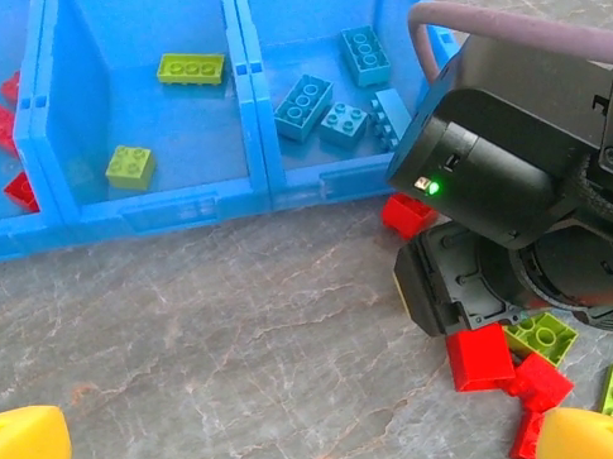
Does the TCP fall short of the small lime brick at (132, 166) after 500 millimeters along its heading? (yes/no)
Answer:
No.
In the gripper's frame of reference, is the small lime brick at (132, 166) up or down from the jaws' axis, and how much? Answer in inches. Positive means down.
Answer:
2.0
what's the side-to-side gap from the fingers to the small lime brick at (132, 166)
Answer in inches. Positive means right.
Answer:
-5.8
